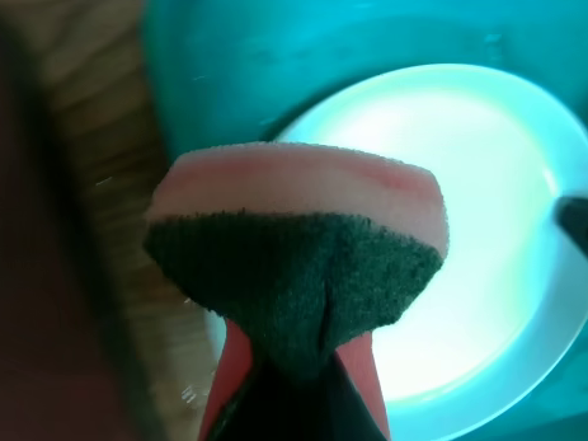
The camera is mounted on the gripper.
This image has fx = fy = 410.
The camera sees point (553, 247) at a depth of 8.2 inches.
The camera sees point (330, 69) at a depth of 6.7 inches.
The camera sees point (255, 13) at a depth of 6.3 inches.
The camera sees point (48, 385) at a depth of 7.7 inches.
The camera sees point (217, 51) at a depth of 6.4 inches.
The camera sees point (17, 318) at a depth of 7.2 inches.
